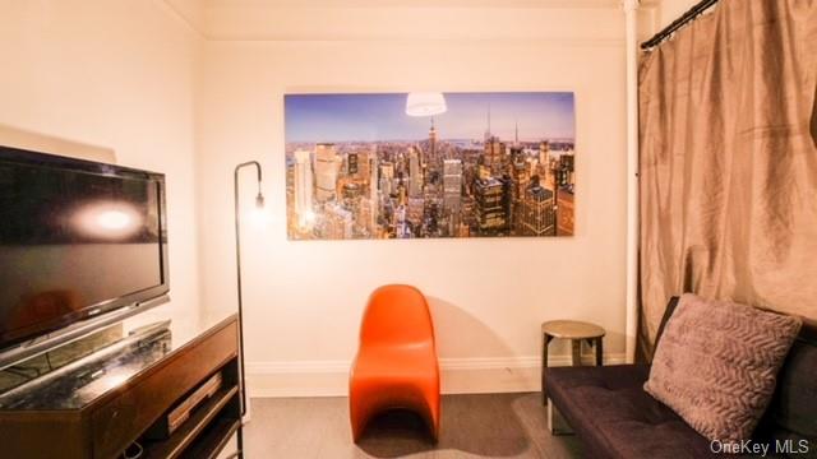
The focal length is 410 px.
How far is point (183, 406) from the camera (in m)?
1.62
